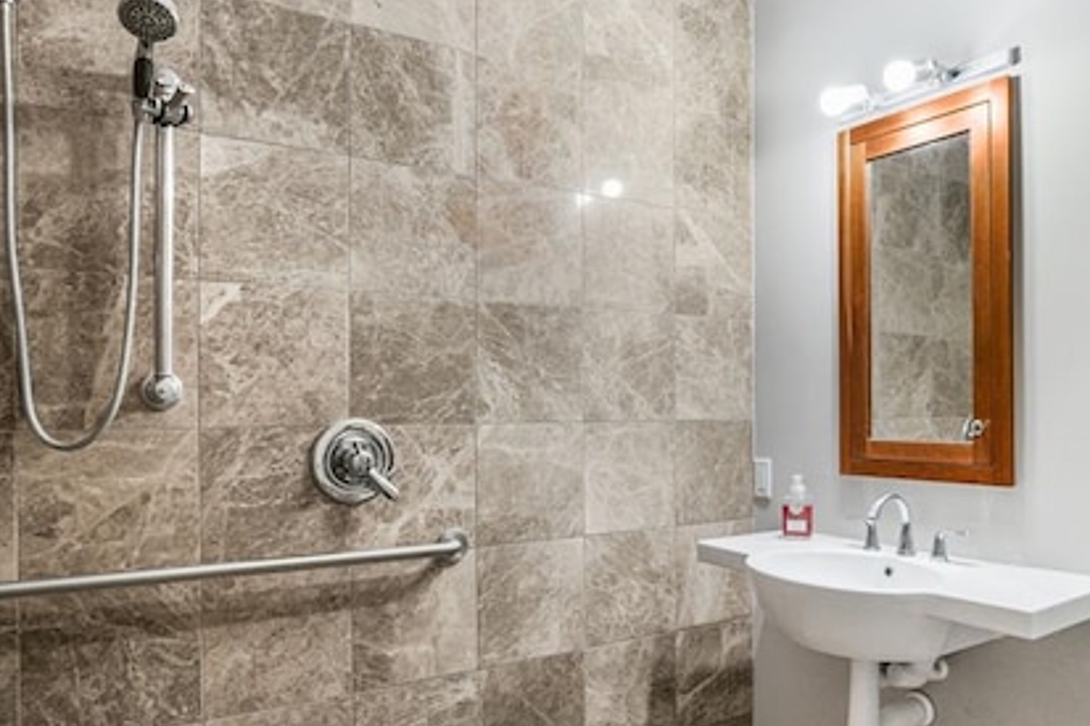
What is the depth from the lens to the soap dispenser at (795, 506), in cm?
227.1
